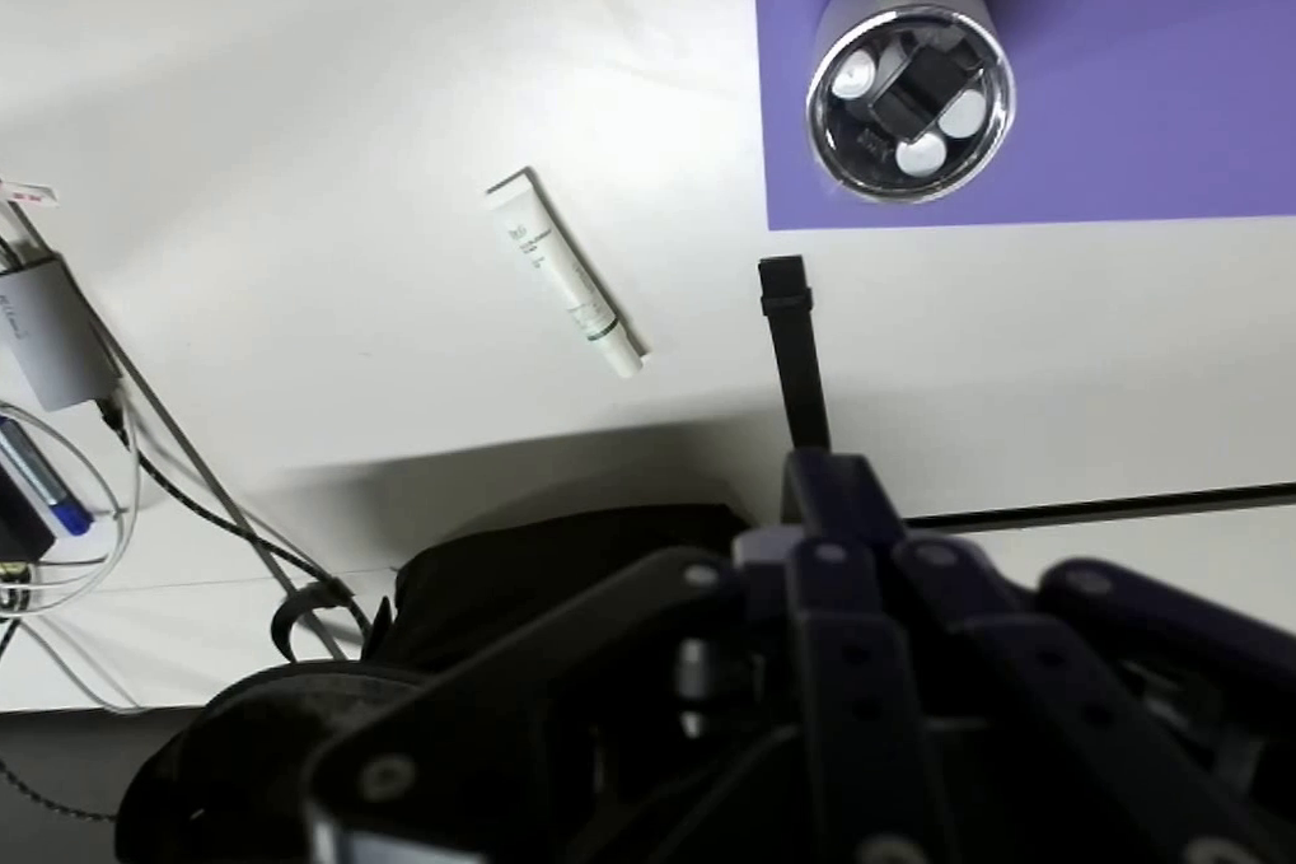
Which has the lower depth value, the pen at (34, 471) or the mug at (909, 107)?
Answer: mug
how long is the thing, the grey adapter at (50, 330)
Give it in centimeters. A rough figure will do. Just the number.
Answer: 10
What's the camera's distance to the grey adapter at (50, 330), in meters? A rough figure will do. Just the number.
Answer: 0.65
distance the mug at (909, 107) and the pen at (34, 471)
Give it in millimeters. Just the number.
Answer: 744
